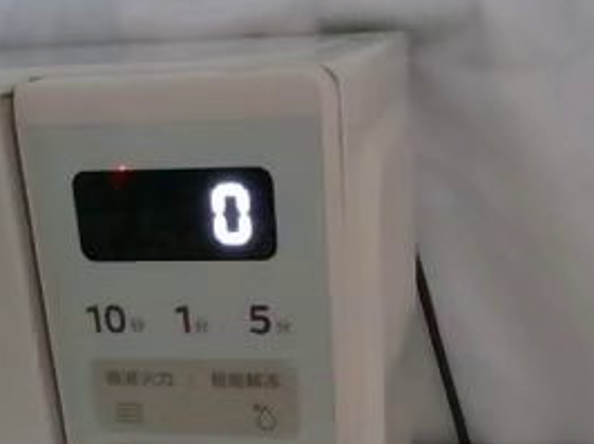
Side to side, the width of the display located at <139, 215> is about 23 millimetres.
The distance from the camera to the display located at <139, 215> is 224 millimetres.
